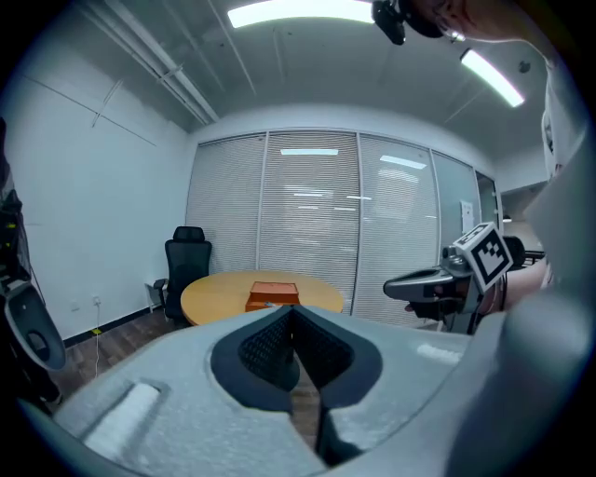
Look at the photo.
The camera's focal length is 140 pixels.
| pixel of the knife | no knife visible |
